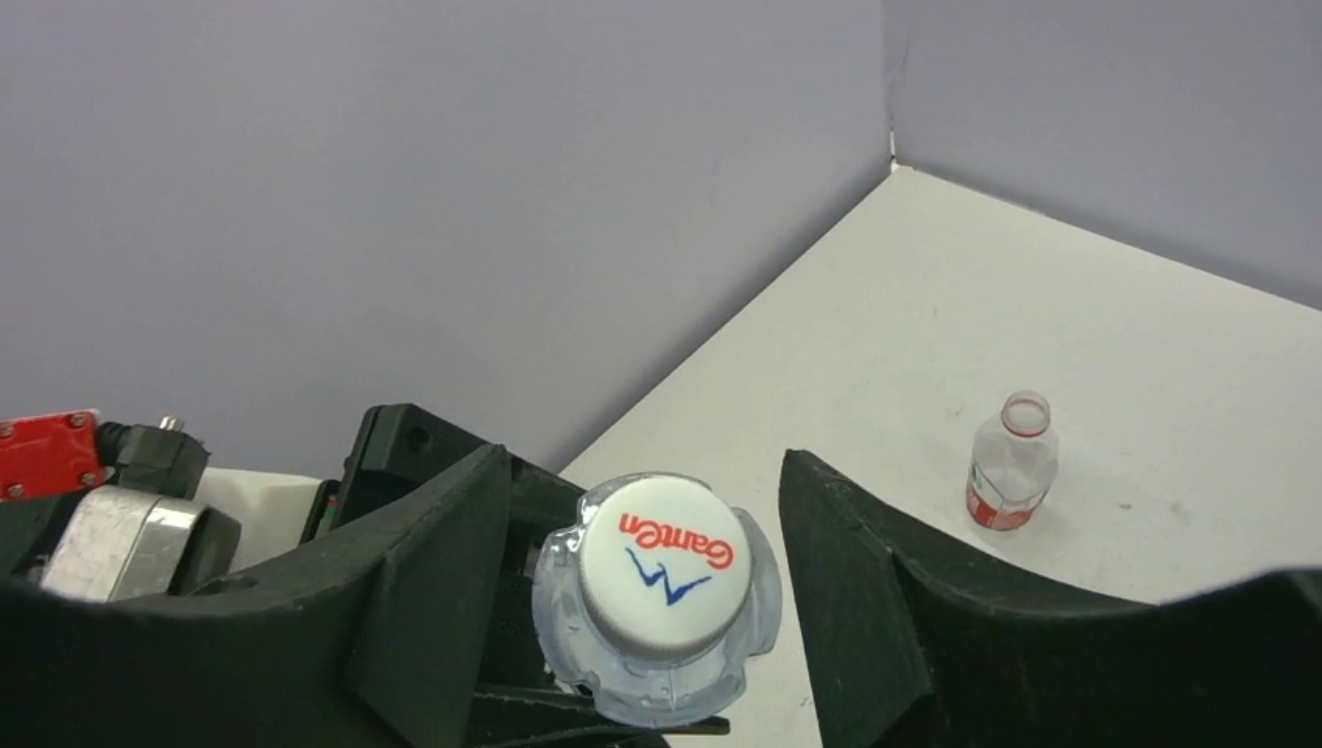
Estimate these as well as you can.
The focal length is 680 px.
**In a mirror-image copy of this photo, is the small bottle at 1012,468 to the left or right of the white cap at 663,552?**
left

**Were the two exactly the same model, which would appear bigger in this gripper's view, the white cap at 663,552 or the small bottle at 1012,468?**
the white cap

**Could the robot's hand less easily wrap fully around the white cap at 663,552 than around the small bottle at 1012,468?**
no

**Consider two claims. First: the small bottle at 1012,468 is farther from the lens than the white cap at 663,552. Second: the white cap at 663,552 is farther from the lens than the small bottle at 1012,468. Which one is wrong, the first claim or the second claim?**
the second claim

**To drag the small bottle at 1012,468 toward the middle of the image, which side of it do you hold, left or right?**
left

